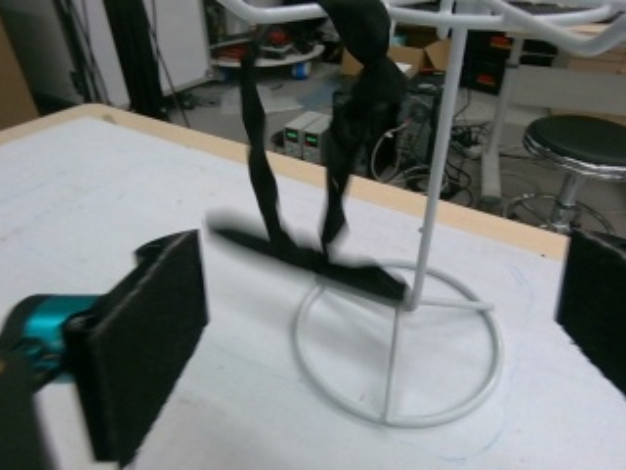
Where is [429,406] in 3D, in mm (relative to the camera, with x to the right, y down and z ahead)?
(66, 97, 237)

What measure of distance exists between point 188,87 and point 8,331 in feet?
8.872

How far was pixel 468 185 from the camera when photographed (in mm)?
1748

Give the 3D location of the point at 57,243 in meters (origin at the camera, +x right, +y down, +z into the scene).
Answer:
(-0.213, 0.007, 0.367)

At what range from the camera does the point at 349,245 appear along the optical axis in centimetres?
35.6

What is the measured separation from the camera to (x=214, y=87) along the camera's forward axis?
2.739 meters

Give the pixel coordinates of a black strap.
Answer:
(353, 96)

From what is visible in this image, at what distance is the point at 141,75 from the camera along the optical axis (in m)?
1.263

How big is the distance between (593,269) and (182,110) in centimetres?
256.5

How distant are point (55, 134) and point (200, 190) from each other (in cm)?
25.5

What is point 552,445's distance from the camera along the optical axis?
0.711 feet

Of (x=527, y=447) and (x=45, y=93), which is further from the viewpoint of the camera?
(x=45, y=93)

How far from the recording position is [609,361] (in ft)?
0.262

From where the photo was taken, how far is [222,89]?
2692 mm

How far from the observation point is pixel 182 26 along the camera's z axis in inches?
92.35

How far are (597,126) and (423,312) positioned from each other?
1119 mm

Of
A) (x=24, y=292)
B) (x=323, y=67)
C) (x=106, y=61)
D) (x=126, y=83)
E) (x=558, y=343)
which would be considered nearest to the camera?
(x=558, y=343)

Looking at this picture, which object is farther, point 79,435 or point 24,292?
point 24,292
